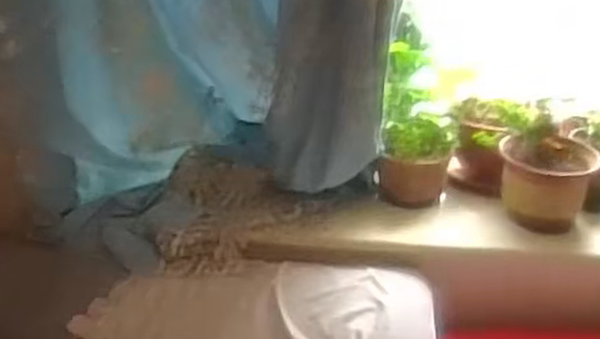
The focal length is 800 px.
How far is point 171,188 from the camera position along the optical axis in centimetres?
175.8

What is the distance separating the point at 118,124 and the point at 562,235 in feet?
3.322

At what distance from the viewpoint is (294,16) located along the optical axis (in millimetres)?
1503

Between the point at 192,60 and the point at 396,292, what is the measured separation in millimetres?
653

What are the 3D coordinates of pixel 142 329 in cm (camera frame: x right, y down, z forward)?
(-30.7, 31.3, 157.7)

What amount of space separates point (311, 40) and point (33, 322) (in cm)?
76.5

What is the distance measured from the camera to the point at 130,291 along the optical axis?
5.318 ft

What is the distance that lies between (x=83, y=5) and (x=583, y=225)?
1.155 metres

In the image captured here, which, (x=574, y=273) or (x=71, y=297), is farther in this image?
(x=574, y=273)

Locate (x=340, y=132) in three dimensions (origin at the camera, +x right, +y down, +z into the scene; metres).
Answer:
(0.076, -0.071, 1.524)

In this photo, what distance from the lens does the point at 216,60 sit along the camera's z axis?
1702 millimetres

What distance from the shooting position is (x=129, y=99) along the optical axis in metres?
1.673

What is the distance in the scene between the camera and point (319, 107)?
60.59 inches

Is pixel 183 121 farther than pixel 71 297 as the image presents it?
Yes

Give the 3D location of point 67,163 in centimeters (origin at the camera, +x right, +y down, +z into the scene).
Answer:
(-47.6, -1.2, 166.9)

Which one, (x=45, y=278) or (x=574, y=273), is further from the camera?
(x=574, y=273)

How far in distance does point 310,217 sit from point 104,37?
56.8 centimetres

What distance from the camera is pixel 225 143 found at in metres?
1.883

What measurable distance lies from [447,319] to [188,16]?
2.817ft

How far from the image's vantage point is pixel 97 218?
168.0 centimetres

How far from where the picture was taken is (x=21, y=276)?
1.609m
